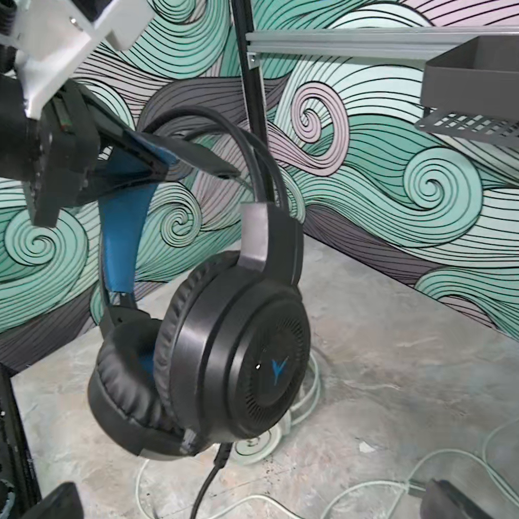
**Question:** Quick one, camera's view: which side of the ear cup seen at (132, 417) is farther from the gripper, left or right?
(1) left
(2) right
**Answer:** (1) left

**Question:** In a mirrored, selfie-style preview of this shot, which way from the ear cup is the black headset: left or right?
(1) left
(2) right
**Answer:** (1) left

